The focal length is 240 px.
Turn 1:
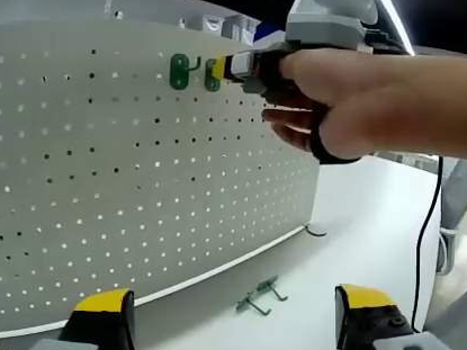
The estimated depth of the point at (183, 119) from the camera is 281 mm.
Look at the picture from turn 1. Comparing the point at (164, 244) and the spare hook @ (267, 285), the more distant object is the spare hook @ (267, 285).
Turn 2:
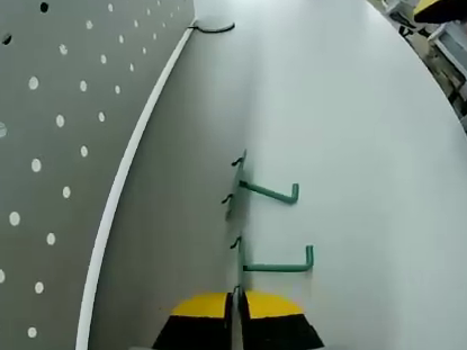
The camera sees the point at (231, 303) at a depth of 95 mm.
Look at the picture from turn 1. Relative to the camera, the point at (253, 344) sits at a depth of 252 mm.
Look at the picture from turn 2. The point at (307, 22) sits 287 mm from the camera.
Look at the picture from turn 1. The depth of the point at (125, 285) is 279 mm.
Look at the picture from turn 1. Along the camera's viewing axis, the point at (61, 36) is 157 mm out.
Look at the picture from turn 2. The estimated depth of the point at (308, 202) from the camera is 148 mm.
